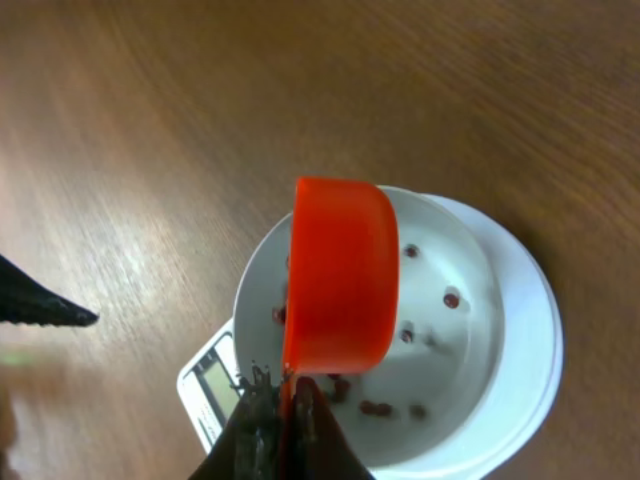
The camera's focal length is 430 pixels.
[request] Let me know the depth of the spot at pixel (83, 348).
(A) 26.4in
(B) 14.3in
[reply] (B)
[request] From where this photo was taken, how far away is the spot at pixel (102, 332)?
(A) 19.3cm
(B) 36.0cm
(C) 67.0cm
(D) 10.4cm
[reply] (B)
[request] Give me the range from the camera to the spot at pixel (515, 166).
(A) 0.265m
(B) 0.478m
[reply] (A)
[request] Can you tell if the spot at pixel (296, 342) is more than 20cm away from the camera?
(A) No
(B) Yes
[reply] (A)
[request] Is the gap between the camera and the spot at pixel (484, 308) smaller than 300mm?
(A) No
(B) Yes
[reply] (B)
